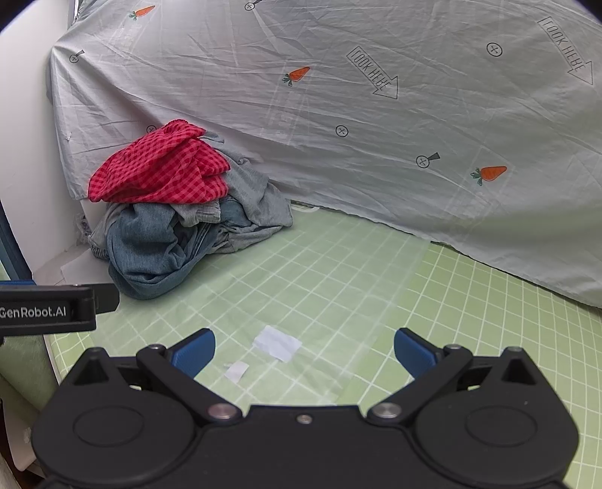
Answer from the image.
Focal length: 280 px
Please tell me the depth of the red checked garment near (162, 169) as seen from the camera. [m] 0.41
Farther one, the denim near (151, 248) or the spot at pixel (392, 360)? denim near (151, 248)
What is the direct line distance between the red checked garment near (162, 169) and the denim near (151, 248)? [m] 0.13
Tell me whether the spot at pixel (357, 156) is closer to the camera than the spot at pixel (399, 313). nope
